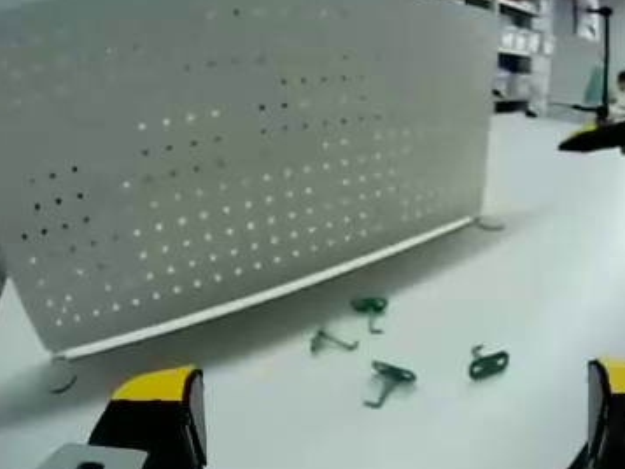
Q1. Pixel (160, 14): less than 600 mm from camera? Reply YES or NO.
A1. YES

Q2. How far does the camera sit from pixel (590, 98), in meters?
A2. 1.611 m

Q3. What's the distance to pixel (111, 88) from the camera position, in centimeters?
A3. 29.6 cm

